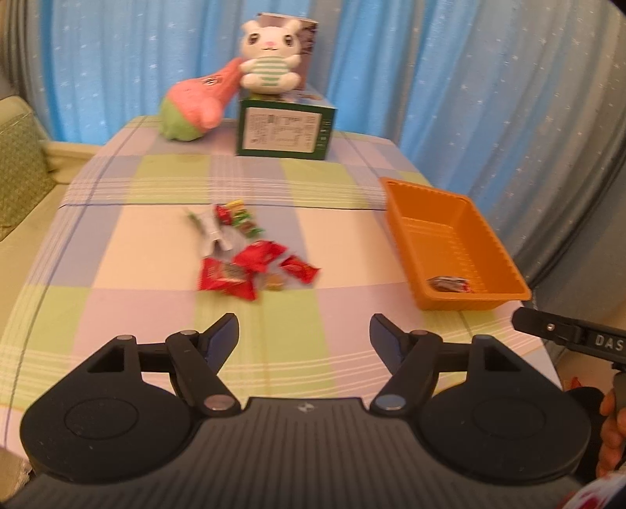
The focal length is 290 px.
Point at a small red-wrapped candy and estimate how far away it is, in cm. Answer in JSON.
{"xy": [294, 266], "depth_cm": 38.3}
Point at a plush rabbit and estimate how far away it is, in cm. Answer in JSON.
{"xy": [270, 50], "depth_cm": 49.4}
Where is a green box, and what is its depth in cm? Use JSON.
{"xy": [290, 124], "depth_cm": 57.2}
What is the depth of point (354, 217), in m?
0.515
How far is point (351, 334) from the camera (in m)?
0.340
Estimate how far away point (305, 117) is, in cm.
56.8
